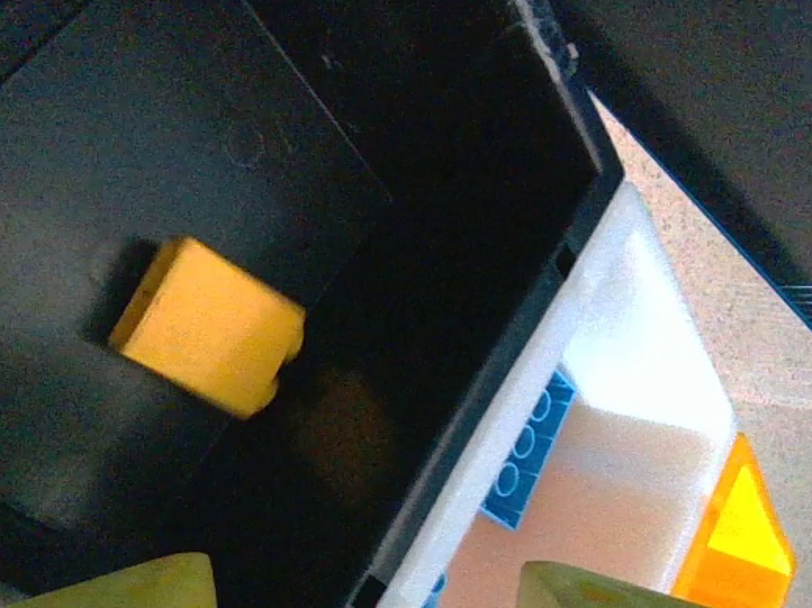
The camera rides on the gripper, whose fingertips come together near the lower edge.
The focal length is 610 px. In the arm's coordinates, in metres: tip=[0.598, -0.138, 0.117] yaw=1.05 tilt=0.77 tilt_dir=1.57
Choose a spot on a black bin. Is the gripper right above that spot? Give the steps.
Black bin: at (13, 196)
Going straight down, the gripper lands at: (142, 458)
Error right in the image ≈ -0.027 m
Error up in the image ≈ 0.067 m
Image right, in the arm's axes = (cos(yaw), sin(yaw)) = (cos(1.05), sin(1.05)) = (0.498, 0.867)
Image up, in the arm's axes = (-sin(yaw), cos(yaw)) = (-0.867, 0.498)
Move = error right × image right + error up × image up = -0.027 × (0.498, 0.867) + 0.067 × (-0.867, 0.498) = (-0.072, 0.010) m
New position = tip + move = (0.598, -0.138) + (-0.072, 0.010) = (0.526, -0.128) m
Length of the move = √((-0.072)² + 0.010²) = 0.073 m
Lined up (within 0.02 m)? 0.073 ≥ 0.02, so no
